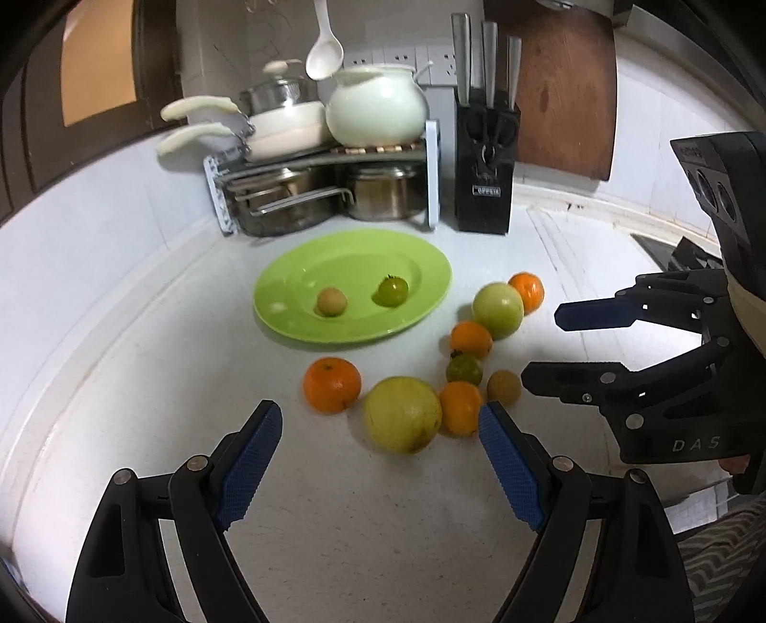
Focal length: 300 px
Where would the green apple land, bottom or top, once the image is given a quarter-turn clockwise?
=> bottom
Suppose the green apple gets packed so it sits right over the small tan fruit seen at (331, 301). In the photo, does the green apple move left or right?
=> left
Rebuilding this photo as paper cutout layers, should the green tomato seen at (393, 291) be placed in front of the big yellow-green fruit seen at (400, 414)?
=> no
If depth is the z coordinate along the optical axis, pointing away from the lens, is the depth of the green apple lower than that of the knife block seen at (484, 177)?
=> yes
